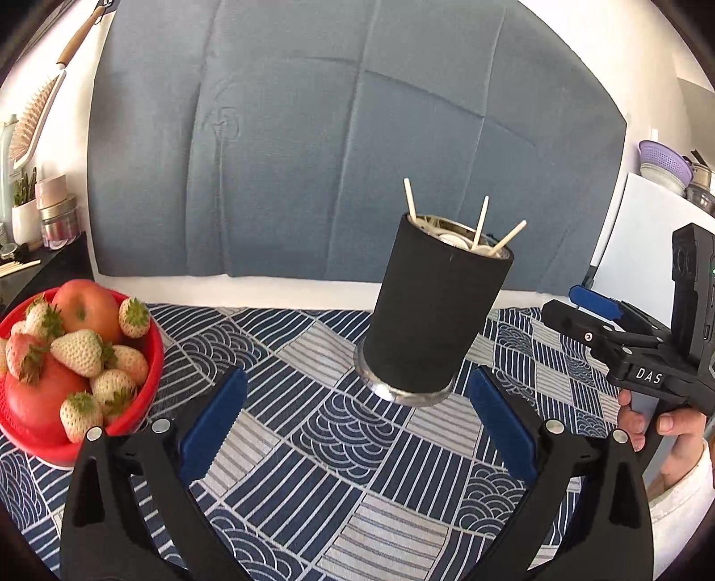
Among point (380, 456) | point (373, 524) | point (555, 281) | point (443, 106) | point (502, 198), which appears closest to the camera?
point (373, 524)

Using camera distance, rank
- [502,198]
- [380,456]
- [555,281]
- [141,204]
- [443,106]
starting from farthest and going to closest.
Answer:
1. [555,281]
2. [502,198]
3. [443,106]
4. [141,204]
5. [380,456]

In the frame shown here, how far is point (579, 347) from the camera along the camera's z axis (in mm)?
414

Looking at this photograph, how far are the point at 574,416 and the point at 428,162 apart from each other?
1.355 feet

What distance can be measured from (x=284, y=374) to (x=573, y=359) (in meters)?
0.486

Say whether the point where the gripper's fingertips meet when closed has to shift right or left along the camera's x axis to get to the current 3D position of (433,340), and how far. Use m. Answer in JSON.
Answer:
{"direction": "right", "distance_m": 0.064}

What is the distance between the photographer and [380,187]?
0.357 m

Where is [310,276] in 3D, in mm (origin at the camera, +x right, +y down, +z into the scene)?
(-69, -21, 409)

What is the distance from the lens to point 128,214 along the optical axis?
272 mm

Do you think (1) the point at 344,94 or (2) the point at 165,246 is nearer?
(1) the point at 344,94

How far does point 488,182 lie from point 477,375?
39.7 cm

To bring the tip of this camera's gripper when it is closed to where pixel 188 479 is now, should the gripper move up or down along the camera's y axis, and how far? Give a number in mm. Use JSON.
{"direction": "down", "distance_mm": 18}

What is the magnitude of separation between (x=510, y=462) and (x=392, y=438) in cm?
16.5

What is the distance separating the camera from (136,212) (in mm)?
276

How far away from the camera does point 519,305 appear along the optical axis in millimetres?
513

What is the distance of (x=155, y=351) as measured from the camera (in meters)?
0.158

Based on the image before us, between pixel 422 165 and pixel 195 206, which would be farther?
pixel 422 165

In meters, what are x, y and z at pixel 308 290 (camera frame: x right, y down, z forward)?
(-0.069, -0.001, 0.391)

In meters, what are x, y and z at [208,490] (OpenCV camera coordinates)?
(-0.103, 0.139, 0.133)

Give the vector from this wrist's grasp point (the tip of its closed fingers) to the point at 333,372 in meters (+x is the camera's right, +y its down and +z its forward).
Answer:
(-0.023, 0.048, 0.136)

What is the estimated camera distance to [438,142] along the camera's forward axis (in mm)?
339

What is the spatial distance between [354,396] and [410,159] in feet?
1.005

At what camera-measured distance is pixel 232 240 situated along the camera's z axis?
0.343 m

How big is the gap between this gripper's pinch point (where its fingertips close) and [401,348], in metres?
0.114

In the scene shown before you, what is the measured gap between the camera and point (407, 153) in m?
0.339

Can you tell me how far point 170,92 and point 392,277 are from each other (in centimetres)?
35.0
